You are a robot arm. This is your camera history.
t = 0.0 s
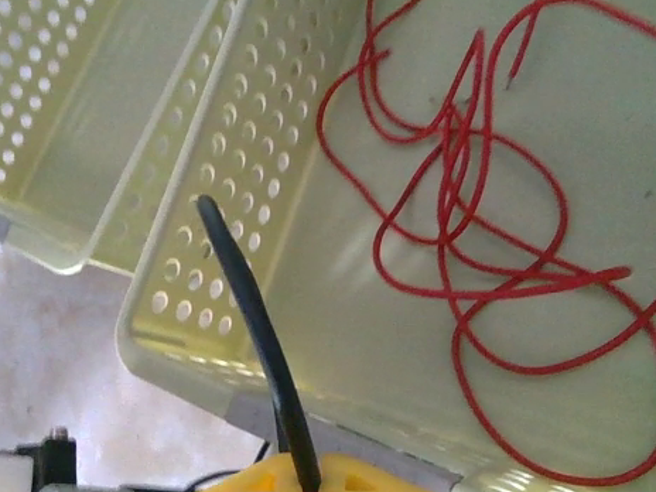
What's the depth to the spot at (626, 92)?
25.1 cm
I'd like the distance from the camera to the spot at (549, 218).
24.7 cm
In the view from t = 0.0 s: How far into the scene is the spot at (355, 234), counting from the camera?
28.4 cm
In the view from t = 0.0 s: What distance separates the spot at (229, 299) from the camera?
27.1 cm
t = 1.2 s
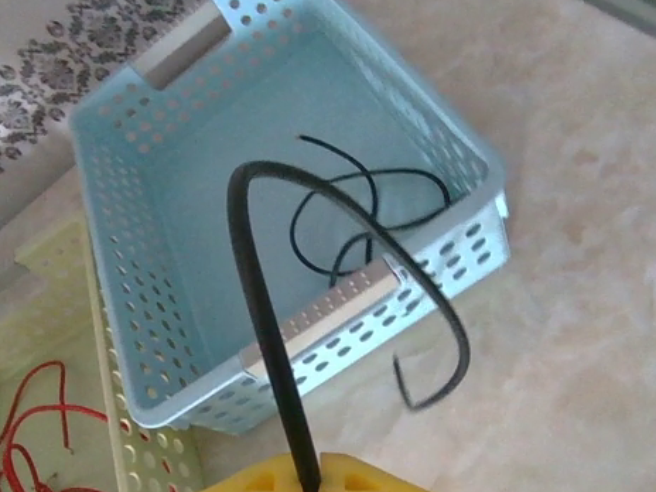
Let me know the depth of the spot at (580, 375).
26.5 cm
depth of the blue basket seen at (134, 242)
38.0 cm
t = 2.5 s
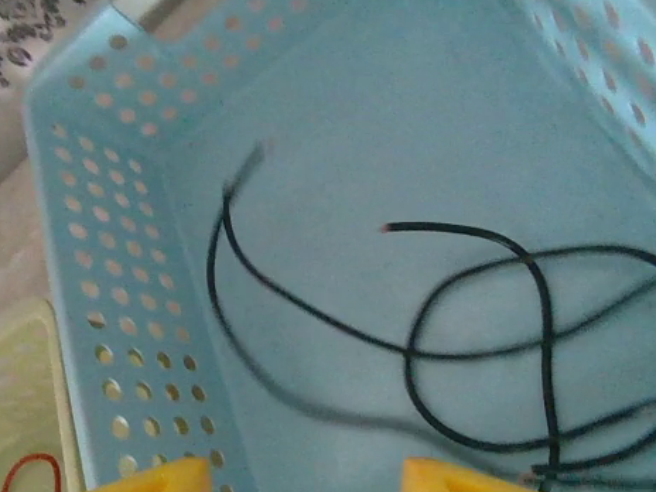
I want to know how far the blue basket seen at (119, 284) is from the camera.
23.7 cm
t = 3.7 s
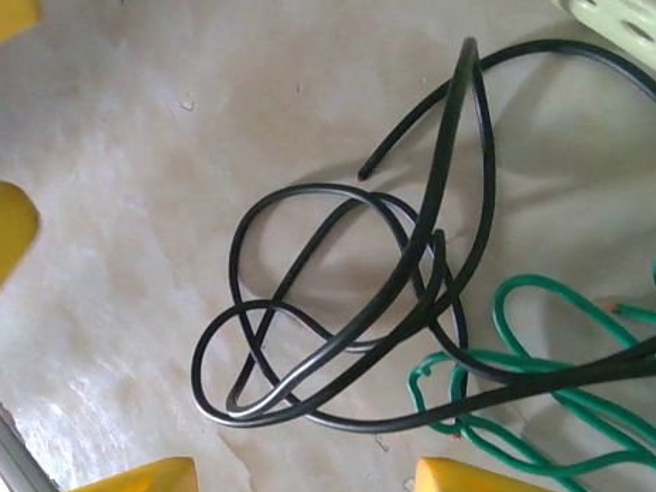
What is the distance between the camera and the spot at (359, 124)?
17.7 cm
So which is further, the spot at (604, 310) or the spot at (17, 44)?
The spot at (17, 44)
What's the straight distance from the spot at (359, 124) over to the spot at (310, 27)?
3.8 cm
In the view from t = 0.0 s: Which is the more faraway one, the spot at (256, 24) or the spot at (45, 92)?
The spot at (45, 92)
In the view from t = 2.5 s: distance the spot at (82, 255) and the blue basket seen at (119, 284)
2.0 cm
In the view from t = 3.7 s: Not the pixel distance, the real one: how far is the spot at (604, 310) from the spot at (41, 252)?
22.4 cm
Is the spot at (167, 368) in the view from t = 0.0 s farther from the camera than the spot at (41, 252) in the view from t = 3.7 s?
No
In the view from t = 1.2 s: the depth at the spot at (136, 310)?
32.3 cm
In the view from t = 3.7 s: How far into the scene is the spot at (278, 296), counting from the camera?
18.6 cm
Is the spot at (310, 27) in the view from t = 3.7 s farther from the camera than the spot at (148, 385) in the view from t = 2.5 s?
No
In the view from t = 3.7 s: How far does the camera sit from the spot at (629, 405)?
14.1 cm
